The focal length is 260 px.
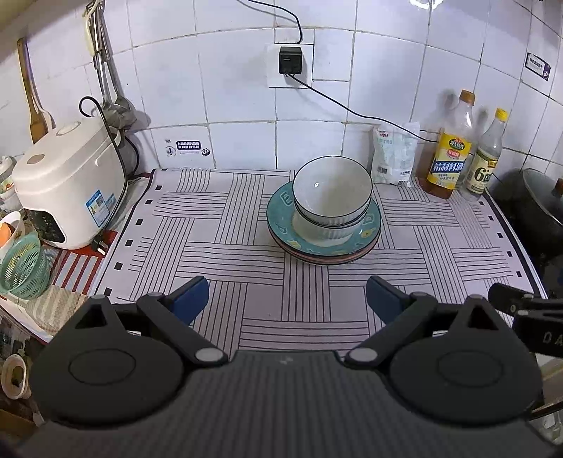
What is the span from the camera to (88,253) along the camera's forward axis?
427 millimetres

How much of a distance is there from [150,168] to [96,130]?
0.208 m

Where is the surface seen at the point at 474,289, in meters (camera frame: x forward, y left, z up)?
(0.383, -0.351, -0.125)

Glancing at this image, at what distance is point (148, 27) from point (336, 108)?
1.379ft

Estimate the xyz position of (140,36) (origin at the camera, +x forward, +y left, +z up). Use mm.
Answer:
(356, 283, 362)

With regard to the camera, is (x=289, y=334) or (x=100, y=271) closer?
(x=289, y=334)

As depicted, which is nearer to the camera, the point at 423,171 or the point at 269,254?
the point at 269,254

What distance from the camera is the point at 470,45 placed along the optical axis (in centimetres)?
35.1

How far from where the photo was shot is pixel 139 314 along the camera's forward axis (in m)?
0.081

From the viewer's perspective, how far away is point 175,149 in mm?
559

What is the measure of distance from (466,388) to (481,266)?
1.701 ft

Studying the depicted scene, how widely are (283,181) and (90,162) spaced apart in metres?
0.404

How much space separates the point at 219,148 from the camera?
1.849ft

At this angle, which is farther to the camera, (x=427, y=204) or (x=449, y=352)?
(x=427, y=204)

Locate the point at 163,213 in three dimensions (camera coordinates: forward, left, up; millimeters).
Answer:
(507, 255, 17)

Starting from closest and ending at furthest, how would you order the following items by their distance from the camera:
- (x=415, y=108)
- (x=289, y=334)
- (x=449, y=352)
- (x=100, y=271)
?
(x=449, y=352) → (x=289, y=334) → (x=100, y=271) → (x=415, y=108)

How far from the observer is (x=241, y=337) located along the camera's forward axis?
34.8 centimetres

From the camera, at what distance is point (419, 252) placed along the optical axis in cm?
44.7

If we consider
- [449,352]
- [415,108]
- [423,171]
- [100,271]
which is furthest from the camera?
[423,171]

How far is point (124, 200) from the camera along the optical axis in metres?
0.533

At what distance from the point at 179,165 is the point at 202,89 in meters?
0.203

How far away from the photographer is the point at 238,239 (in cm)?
46.7

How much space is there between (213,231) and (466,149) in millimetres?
549
